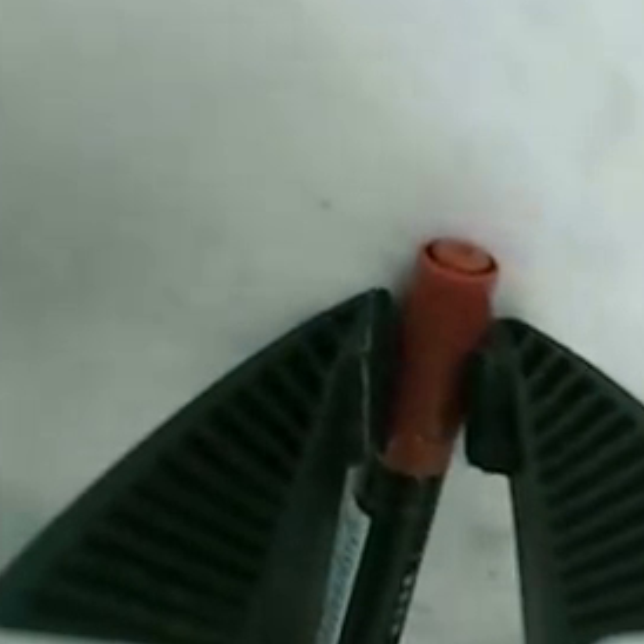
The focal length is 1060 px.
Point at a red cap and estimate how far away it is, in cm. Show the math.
Pixel: (445, 304)
Edge pixels: (419, 476), (458, 240)
Span in pixels = sqrt((458 - 419)**2 + (476 - 240)**2) = 239 px
True span ~ 3.1 cm
Distance = focal length * true span / span in pixels = 1060 * 3.1 / 239 = 13.7 cm
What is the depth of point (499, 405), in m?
0.12
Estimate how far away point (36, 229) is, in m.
0.13
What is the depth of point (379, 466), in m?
0.13
